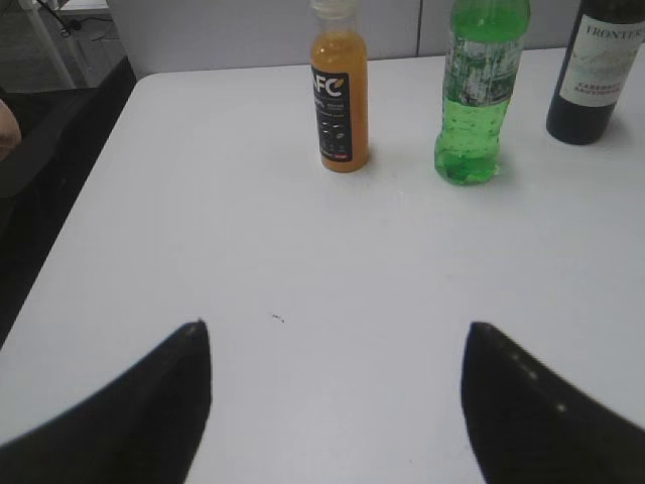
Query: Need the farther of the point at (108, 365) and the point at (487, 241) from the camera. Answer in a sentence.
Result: In terms of distance to the camera, between the point at (108, 365) and the point at (487, 241) the larger belongs to the point at (487, 241).
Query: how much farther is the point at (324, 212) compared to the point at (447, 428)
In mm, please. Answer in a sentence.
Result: Taking the point at (447, 428) as the reference, the point at (324, 212) is farther away by 153 millimeters.
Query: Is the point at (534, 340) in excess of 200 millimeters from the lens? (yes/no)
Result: Yes.
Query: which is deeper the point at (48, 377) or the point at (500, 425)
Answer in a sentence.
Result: Out of the point at (48, 377) and the point at (500, 425), the one further from the camera is the point at (48, 377).
